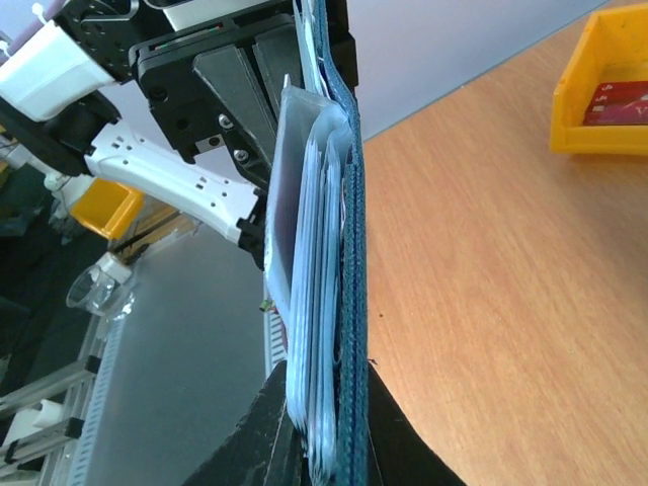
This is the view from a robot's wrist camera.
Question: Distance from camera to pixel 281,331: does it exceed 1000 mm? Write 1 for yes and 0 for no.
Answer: 0

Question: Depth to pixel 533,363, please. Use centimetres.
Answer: About 36.9 cm.

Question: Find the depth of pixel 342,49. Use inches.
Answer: 7.7 in from the camera.

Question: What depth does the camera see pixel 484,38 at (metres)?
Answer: Estimated at 0.681 m.

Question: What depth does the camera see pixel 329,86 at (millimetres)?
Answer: It's about 91 mm away.

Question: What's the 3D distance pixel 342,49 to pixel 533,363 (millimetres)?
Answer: approx 330 mm

